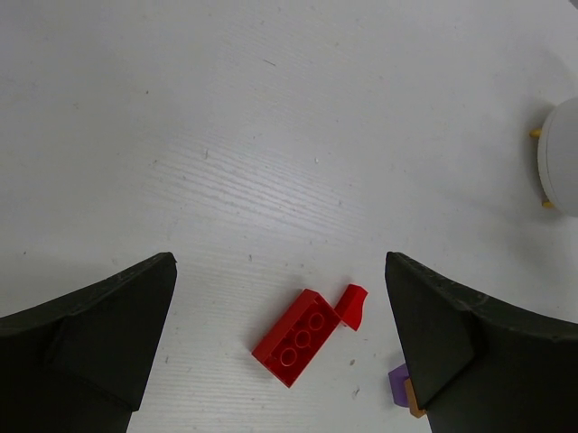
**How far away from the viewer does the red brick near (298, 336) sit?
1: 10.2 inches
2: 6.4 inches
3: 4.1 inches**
1: 10.2 inches

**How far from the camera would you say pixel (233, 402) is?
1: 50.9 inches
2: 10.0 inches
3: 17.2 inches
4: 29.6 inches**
2: 10.0 inches

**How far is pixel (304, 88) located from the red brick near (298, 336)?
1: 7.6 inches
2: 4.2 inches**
1: 7.6 inches

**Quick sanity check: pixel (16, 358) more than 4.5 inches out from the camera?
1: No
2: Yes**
1: No

